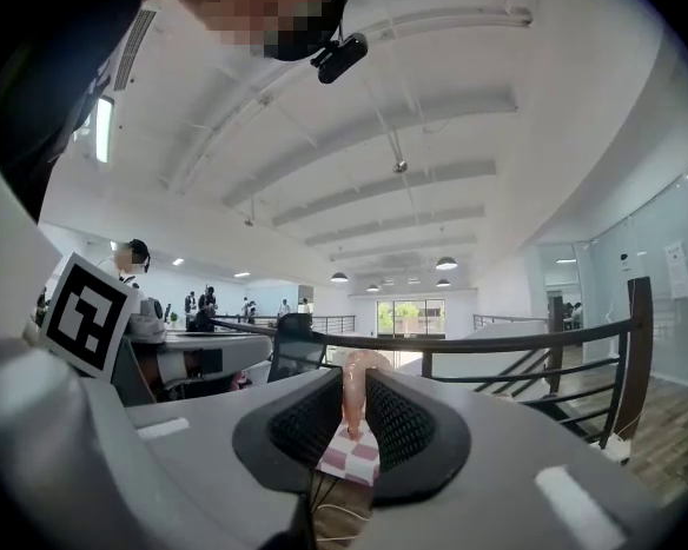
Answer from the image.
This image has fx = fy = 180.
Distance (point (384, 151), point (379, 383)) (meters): 3.28
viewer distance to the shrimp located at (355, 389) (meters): 0.10
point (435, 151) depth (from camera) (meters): 2.38
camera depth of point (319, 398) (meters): 0.08
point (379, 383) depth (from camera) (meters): 0.08
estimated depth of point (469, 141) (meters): 2.04
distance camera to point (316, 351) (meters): 1.07
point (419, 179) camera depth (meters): 3.03
